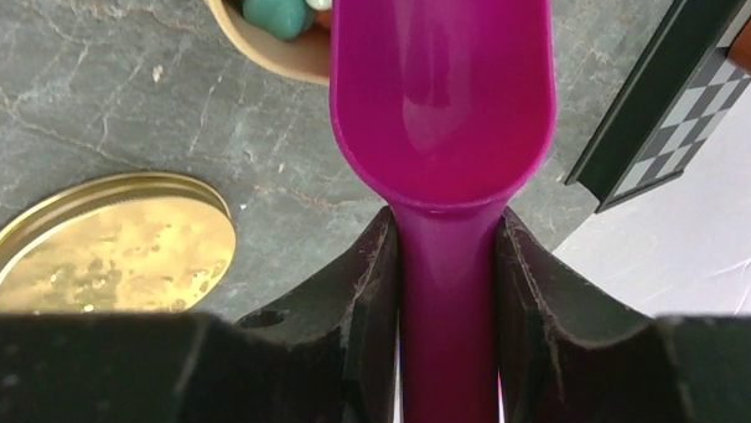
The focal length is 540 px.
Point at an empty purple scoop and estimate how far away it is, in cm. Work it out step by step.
Position in the image: (444, 55)
Edge pixels: (343, 153), (545, 153)
Size in pixels = 545 - 343 = 202 px
Real size ≈ 5.0 cm
Distance = focal length * real size / size in pixels = 540 * 5.0 / 202 = 13.4 cm
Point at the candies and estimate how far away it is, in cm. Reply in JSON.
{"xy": [279, 1], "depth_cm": 14.9}
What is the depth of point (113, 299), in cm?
20.7
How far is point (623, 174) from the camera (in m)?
0.420
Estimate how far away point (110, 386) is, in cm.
3.1
